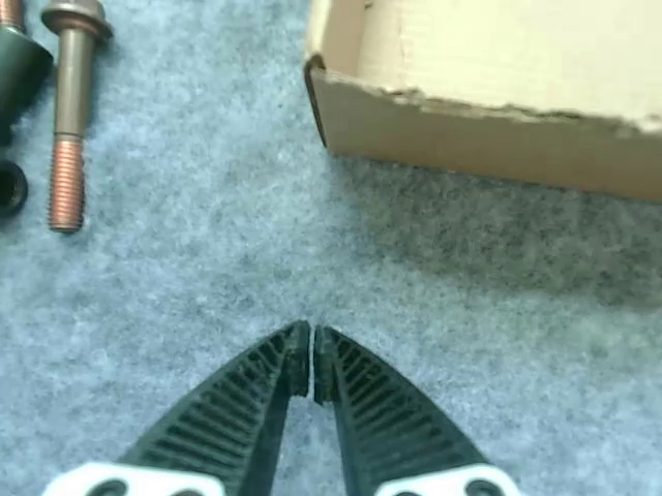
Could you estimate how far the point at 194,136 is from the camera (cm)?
Approximately 15.0cm
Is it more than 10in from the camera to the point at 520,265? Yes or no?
No
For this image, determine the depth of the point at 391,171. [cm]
Approximately 14.5cm
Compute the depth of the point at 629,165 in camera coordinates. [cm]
Approximately 11.6cm
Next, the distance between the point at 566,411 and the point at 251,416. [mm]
Approximately 92mm
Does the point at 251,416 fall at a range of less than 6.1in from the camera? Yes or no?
Yes
